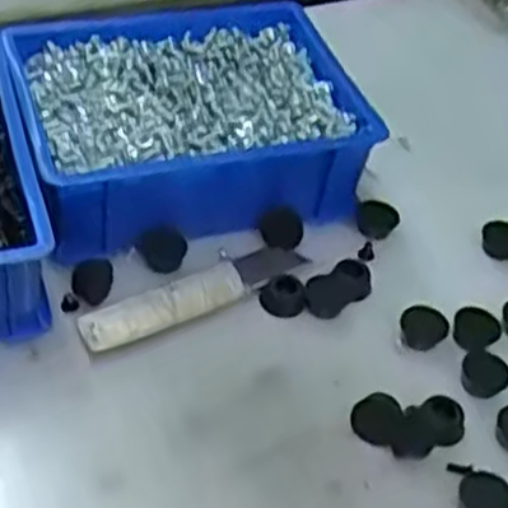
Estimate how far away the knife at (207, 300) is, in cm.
49.7
